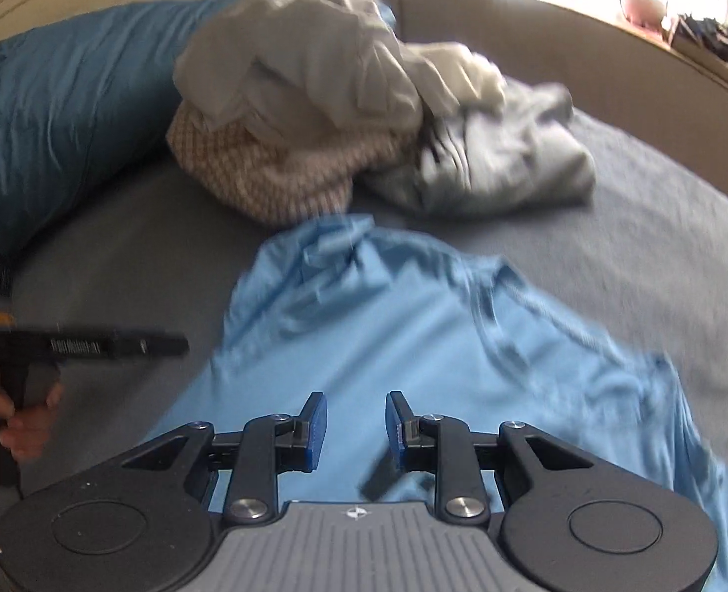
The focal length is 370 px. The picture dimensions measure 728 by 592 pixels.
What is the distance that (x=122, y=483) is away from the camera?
0.186 ft

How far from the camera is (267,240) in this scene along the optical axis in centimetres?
39.8

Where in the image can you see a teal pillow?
(46, 120)

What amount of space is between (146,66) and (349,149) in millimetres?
403

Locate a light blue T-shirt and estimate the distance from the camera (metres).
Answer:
[409, 330], 0.319 metres

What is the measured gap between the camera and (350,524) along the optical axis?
0.183ft

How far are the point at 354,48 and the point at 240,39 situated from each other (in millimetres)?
133

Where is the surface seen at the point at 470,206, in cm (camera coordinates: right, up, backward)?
(11.5, 9.8, -38.5)

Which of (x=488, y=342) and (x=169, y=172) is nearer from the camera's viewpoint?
(x=488, y=342)

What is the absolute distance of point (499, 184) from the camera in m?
0.385

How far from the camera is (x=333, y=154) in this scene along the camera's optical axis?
0.395 metres

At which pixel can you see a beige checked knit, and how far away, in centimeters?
(265, 170), 39.8 centimeters

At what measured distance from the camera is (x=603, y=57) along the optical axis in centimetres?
87.0

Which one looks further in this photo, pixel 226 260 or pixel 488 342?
pixel 226 260

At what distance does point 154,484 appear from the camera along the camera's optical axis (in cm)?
5.9

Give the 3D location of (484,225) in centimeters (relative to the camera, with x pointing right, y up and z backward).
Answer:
(13.3, 7.9, -39.2)

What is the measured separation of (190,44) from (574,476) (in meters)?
0.548

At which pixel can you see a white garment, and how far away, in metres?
[306,66], 0.367 metres

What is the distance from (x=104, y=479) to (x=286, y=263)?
0.302 metres

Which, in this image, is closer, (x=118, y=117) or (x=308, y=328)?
(x=308, y=328)

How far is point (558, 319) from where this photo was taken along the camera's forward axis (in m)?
0.316
